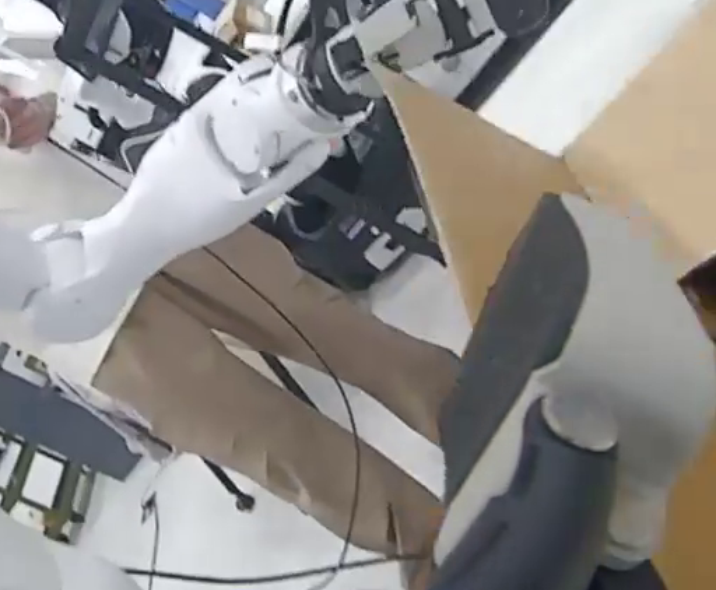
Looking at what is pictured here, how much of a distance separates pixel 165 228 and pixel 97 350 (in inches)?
12.42

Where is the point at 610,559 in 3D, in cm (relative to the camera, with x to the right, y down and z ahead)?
(2.9, 3.2, 9.4)

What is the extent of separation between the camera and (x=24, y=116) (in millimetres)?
833

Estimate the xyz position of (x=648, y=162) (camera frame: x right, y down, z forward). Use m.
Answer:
(0.126, -0.055, 0.322)

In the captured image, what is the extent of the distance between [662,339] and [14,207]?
0.84 m

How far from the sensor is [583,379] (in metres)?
0.09

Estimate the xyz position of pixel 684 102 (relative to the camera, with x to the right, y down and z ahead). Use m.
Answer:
(0.141, -0.081, 0.317)

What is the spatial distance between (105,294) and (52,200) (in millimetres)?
235

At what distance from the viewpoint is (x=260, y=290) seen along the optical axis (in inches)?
40.71

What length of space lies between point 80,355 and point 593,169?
2.331 ft

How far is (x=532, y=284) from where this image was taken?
9.9 centimetres

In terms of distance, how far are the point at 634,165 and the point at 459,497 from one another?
276 millimetres

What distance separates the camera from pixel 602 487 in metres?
0.08

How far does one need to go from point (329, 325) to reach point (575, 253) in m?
1.03

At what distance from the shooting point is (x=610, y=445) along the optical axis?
0.08 meters

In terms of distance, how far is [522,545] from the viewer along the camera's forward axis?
0.08m

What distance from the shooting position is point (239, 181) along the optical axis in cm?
58.7

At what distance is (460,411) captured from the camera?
0.330 ft
